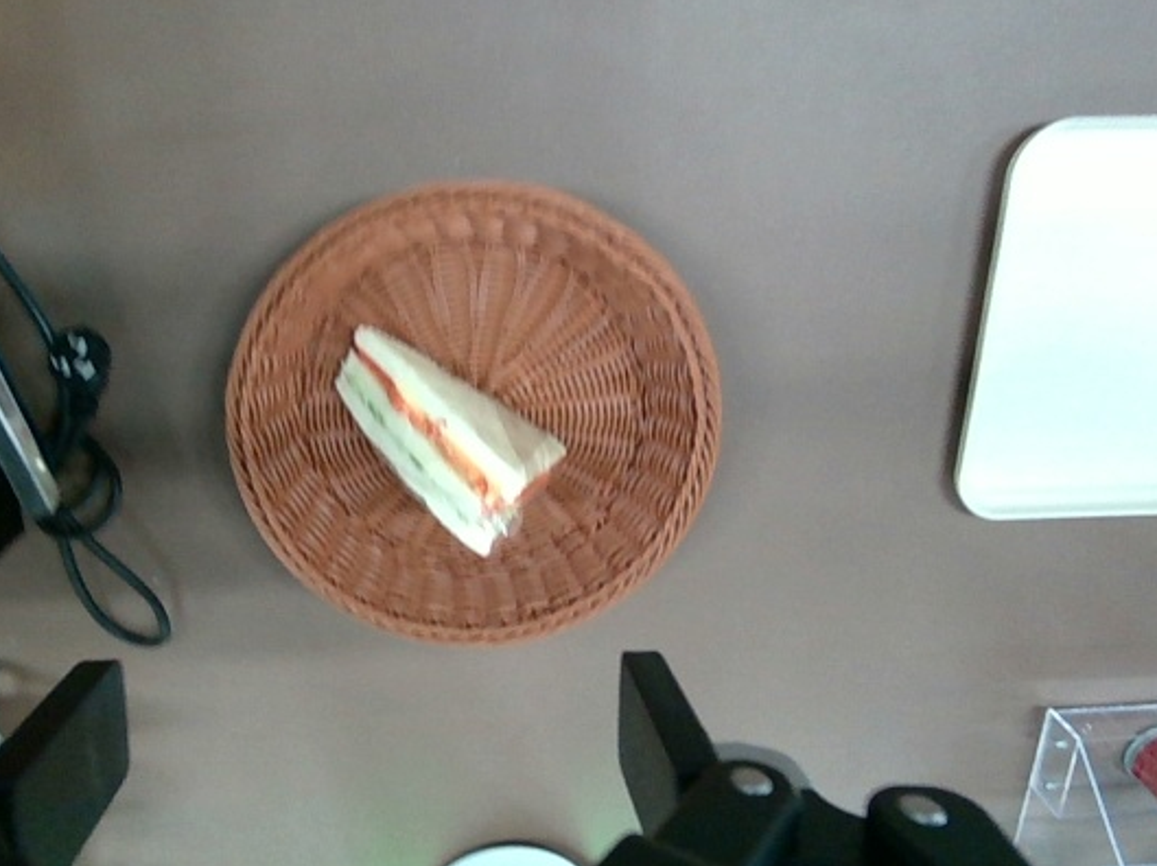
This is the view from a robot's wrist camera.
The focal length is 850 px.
grip width for the sandwich ... 6.7 centimetres
the basket width, estimated ... 29.3 centimetres
distance the tray at (1092, 311) to the basket at (620, 298) ... 31.4 centimetres
the tray depth from viewpoint ... 54.3 centimetres
